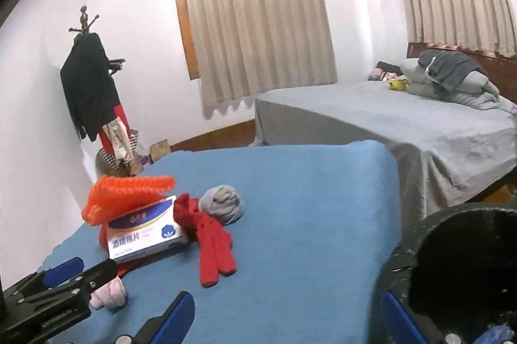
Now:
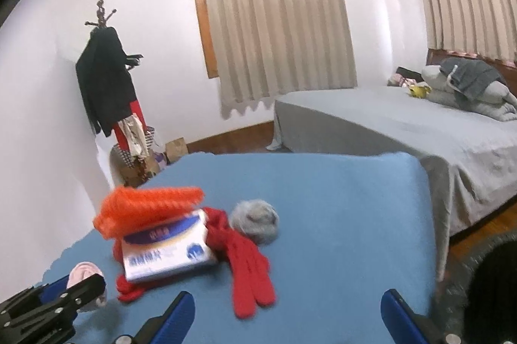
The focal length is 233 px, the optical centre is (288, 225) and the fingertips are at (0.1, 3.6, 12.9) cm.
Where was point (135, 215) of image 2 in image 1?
[117, 201]
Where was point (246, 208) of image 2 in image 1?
[212, 192]
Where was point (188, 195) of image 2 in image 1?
[163, 182]
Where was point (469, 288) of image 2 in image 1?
[424, 255]
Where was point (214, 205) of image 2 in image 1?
[186, 192]
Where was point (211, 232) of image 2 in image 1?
[183, 214]
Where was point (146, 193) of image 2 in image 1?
[126, 181]
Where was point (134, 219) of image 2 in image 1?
[116, 205]
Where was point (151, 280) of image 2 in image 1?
[131, 259]
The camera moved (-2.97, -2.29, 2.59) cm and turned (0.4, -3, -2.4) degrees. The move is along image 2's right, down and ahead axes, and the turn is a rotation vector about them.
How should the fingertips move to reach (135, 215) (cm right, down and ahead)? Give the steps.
In image 1: (117, 201)
Lens distortion: too large to triangulate
Depth by eye: about 17.6 cm
Right of the camera: about -13.6 cm
Down from the camera: about -0.9 cm
Offset = (right, down, depth) - fingertips = (-13.6, -0.9, 17.6) - (0.1, 3.6, 12.9) = (-13.7, -4.5, 4.7) cm
If I closed now, would that point be between the fingertips? no
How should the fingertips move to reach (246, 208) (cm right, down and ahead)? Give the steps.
In image 1: (212, 192)
Lens distortion: too large to triangulate
Depth by eye: about 24.5 cm
Right of the camera = (x - centre x) * depth / focal length = (246 - 288) * 24.5 / 233 = -4.4 cm
Down from the camera = (y - centre y) * depth / focal length = (208 - 225) * 24.5 / 233 = -1.8 cm
Offset = (right, down, depth) - fingertips = (-4.4, -1.8, 24.5) - (0.1, 3.6, 12.9) = (-4.5, -5.4, 11.6) cm
If I closed now, would that point be between the fingertips? no
